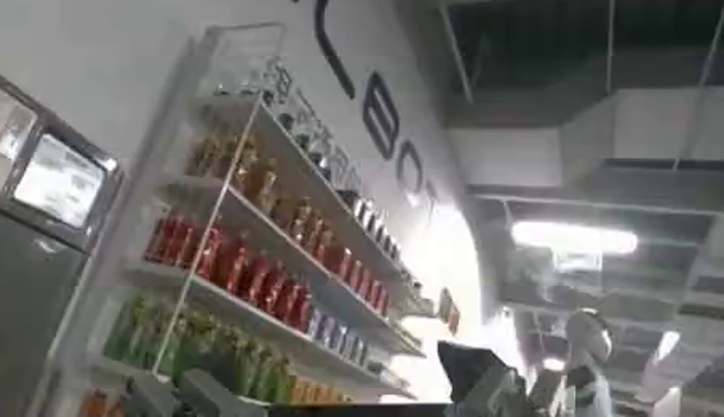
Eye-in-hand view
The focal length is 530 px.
Q: When you look at this picture and think about how far things are from the camera, which would you say is nearer, the spot at column 186, row 320 or the spot at column 601, row 59? Answer in JSON.
A: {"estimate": "spot at column 186, row 320"}
Q: What distance is the spot at column 718, row 173 from the camera at (m)? Answer in JSON.
A: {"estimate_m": 5.4}
Q: ok so the spot at column 184, row 211 and the spot at column 111, row 390, which one is further away from the camera in this shot
Answer in JSON.
A: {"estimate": "spot at column 184, row 211"}
Q: Please give distance of the spot at column 111, row 390 from the spot at column 360, row 31. Answer in m. Answer in JSON.
A: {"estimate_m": 2.5}
Q: Is the gap between the camera and the spot at column 360, row 31 smaller than 7 metres? Answer in JSON.
A: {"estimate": true}
Q: I need to know: is the spot at column 441, row 288 over 3.3 metres from the camera? Answer in JSON.
A: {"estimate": true}
